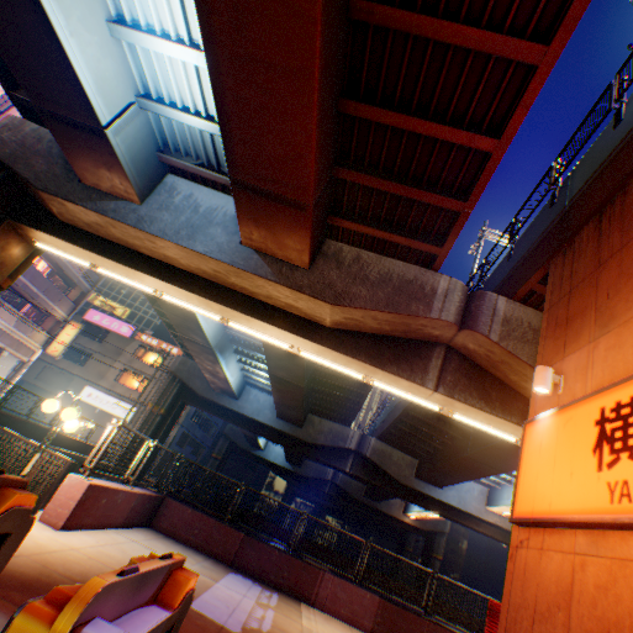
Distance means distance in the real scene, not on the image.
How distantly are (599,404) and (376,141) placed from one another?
6.71m

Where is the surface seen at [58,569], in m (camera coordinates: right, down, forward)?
(-3.77, 3.71, 6.23)

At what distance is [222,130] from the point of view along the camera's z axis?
26.3ft

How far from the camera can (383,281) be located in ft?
36.1

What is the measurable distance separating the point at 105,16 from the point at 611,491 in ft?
39.7

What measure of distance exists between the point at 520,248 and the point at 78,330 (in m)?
36.2

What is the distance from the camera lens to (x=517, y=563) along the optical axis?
19.4 feet

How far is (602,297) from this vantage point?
611 centimetres

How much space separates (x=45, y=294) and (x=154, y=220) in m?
27.2

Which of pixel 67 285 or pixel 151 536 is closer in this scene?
pixel 151 536

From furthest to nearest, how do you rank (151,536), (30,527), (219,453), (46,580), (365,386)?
(219,453) → (365,386) → (151,536) → (46,580) → (30,527)

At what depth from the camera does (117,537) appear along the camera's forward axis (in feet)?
32.1

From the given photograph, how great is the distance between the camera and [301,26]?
18.4ft

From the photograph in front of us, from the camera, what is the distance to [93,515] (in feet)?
30.2

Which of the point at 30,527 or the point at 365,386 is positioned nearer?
the point at 30,527

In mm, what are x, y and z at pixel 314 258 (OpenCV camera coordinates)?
(-34, -1683, 11261)

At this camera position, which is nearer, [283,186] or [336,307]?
[283,186]

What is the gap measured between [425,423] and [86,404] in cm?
3608

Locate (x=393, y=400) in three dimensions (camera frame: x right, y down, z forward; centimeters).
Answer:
(571, 609, 2903)

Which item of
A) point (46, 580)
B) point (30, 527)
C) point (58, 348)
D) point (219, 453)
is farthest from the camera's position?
point (219, 453)

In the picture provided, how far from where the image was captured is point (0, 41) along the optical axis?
851 centimetres

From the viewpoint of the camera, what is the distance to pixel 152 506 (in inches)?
493

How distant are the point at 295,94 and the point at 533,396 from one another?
695cm
